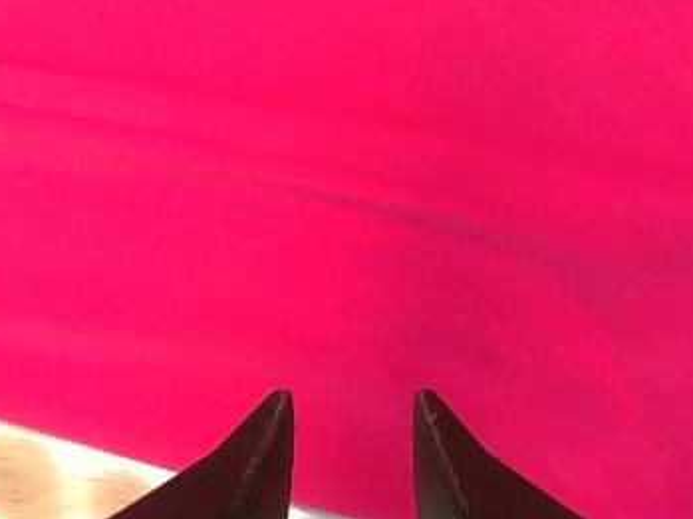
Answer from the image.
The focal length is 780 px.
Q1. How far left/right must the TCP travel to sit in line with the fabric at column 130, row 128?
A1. Centering the tool tip on the fabric at column 130, row 128 calls for a sideways translation of 6.3 centimetres left.

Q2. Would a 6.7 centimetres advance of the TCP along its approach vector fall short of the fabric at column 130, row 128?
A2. Yep

